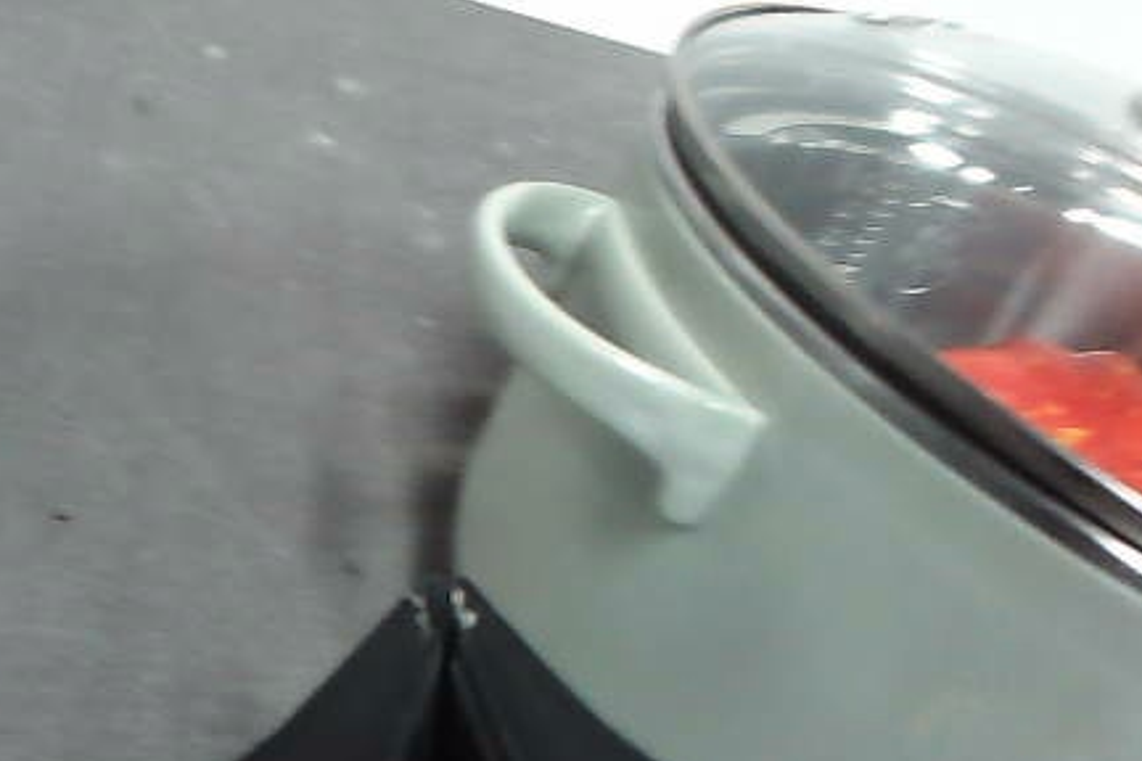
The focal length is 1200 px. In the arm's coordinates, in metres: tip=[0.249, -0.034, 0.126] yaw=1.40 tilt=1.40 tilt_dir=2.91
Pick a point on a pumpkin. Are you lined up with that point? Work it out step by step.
Pumpkin: pixel (1111, 434)
Going straight down, the gripper lands: below the image
Offset right in the image ~ 0.144 m
Offset up in the image ~ 0.103 m
Image right, in the arm's axes = (cos(yaw), sin(yaw)) = (cos(1.40), sin(1.40)) = (0.170, 0.985)
Image up, in the arm's axes = (-sin(yaw), cos(yaw)) = (-0.985, 0.170)
Move = offset right * image right + offset up * image up = 0.144 * (0.170, 0.985) + 0.103 * (-0.985, 0.170) = (-0.077, 0.159) m
New position = tip + move = (0.249, -0.034) + (-0.077, 0.159) = (0.172, 0.125) m
Distance to move = sqrt((-0.077)**2 + 0.159**2) = 0.177 m
Lined up (within 0.02 m)? 0.177 >= 0.02, so no
